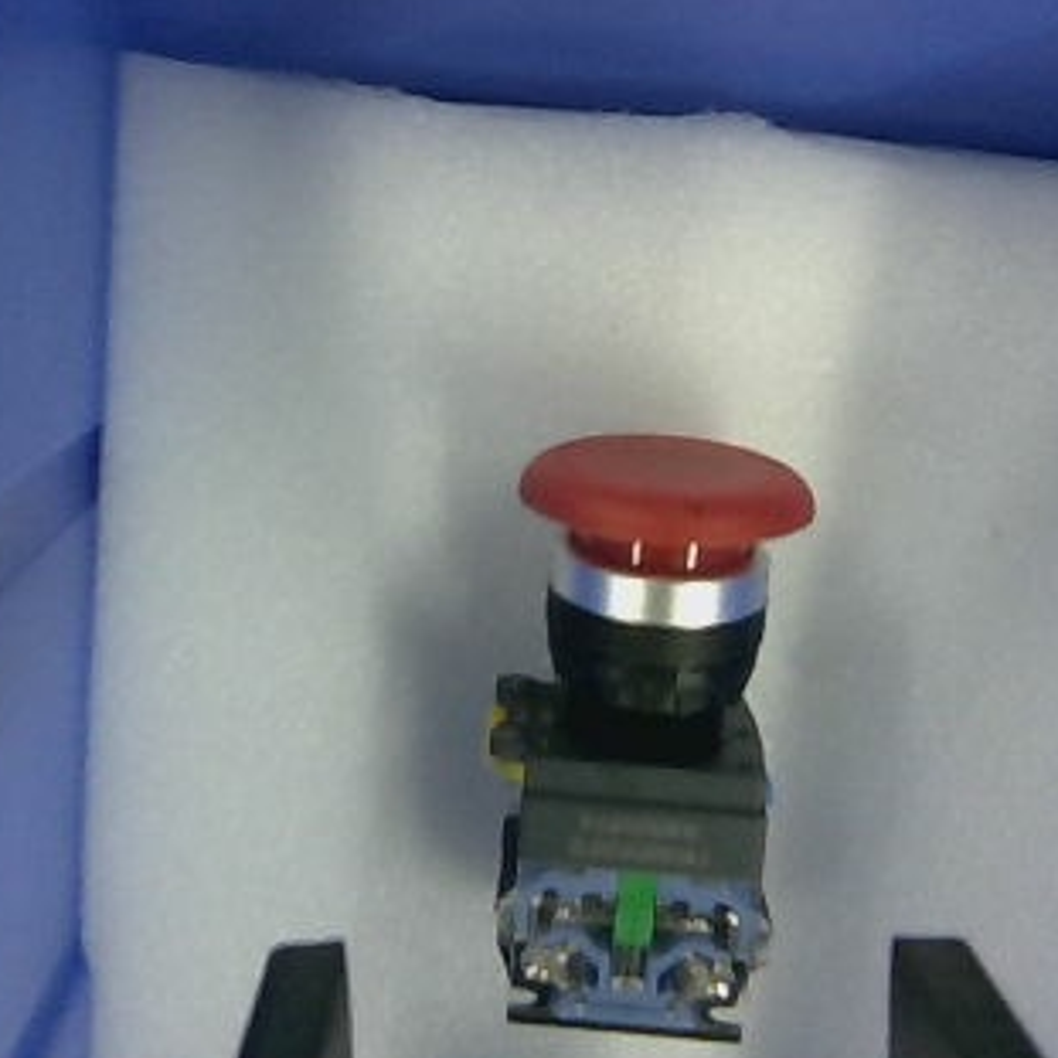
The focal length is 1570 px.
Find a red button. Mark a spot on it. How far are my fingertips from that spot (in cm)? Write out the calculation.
Where the fingertips would meet: at (619, 1037), depth: about 16.0 cm
Red button: at (654, 505), depth: about 19.9 cm
Ahead = object depth - fingertip depth = 19.9 - 16.0 = 3.9 cm
Right of the fingertips: about 0.7 cm
Down from the fingertips: about -5.3 cm
Distance = sqrt(ahead^2 + right^2 + down^2) = sqrt(3.9^2 + 0.7^2 + (-5.3)^2) = 6.6 cm
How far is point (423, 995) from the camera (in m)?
0.259
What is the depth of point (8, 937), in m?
0.213
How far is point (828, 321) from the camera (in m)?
0.235
